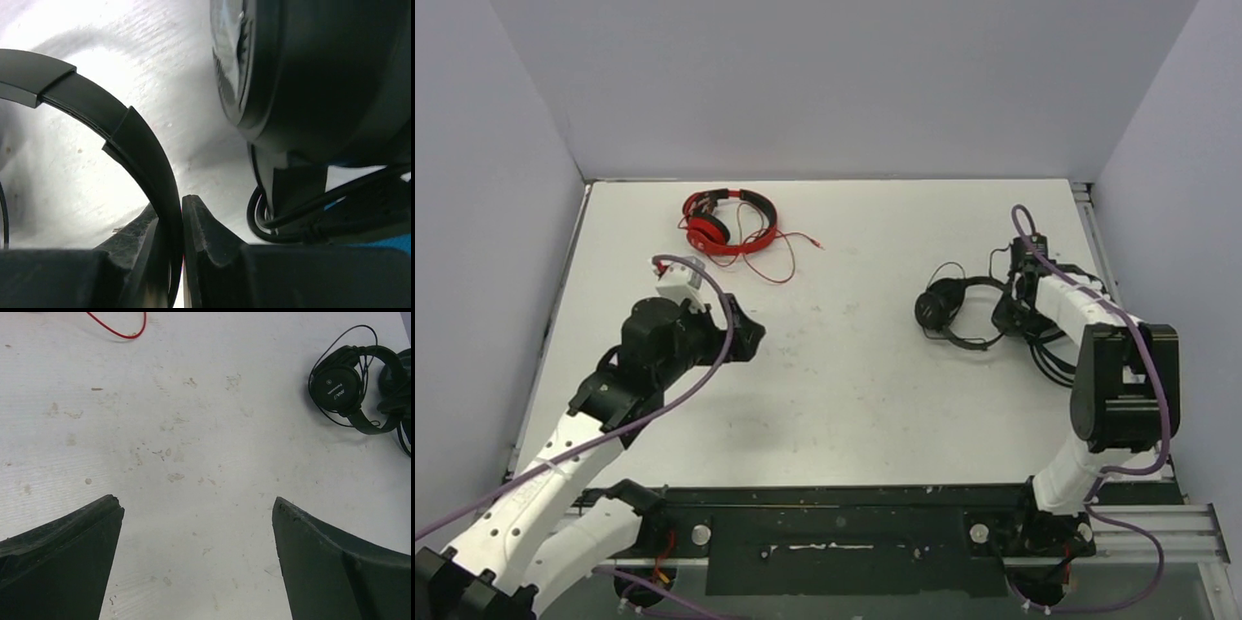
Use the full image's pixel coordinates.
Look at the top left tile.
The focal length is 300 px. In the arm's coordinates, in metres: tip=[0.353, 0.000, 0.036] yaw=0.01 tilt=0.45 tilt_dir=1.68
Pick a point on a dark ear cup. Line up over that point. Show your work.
Dark ear cup: at (338, 68)
Spot straight below the gripper: (176, 198)
Offset right in the picture ~ 0.037 m
Offset up in the picture ~ 0.071 m
Picture right, in the arm's axes = (cos(yaw), sin(yaw)) = (cos(0.01), sin(0.01)) = (1.000, 0.010)
Picture up, in the arm's axes = (-sin(yaw), cos(yaw)) = (-0.010, 1.000)
Move = offset right * picture right + offset up * picture up = 0.037 * (1.000, 0.010) + 0.071 * (-0.010, 1.000) = (0.036, 0.071) m
Target = tip + move = (0.353, 0.000) + (0.036, 0.071) = (0.389, 0.071) m
Length of the move = sqrt(0.036**2 + 0.071**2) = 0.080 m
Lined up already (within 0.02 m)? 0.080 >= 0.02, so no
